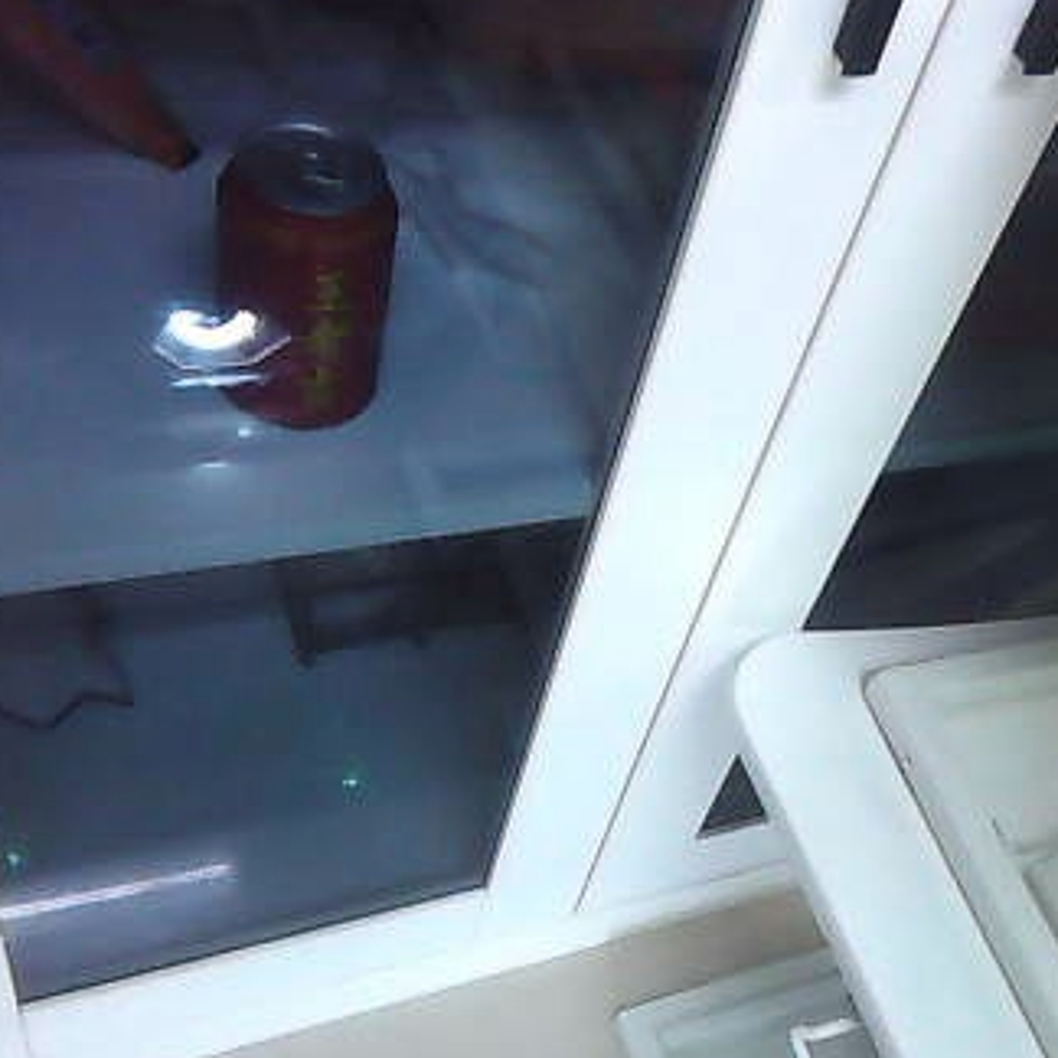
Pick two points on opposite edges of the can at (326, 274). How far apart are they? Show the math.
Physical size ~ 6.4 cm
Edges: (220, 274), (390, 274)
Size in pixels = 390 - 220 = 170 px
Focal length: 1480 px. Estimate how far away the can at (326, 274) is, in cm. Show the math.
Depth = focal length * physical size / size in pixels = 1480 * 6.4 / 170 = 55.7 cm
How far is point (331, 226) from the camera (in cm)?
55.2
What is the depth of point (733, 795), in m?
0.920
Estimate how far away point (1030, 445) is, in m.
0.699
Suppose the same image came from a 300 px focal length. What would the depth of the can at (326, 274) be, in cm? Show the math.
Depth = focal length * physical size / size in pixels = 300 * 6.4 / 170 = 11.3 cm
